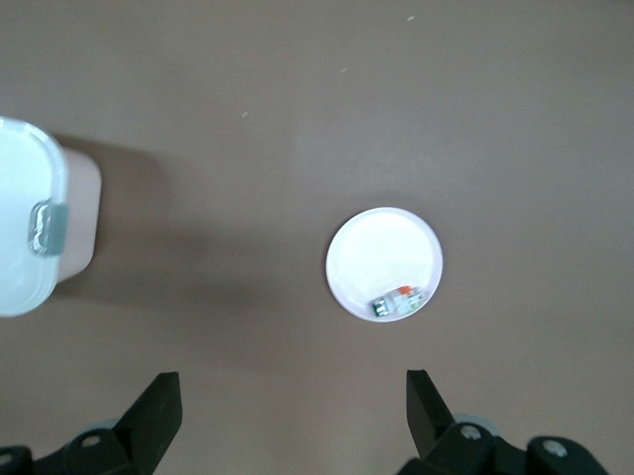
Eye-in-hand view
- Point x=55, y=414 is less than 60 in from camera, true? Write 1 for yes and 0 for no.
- 1
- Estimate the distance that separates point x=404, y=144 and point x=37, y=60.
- 23.0 in
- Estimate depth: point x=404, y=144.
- 23.9 in
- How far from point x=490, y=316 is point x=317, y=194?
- 13.9 in
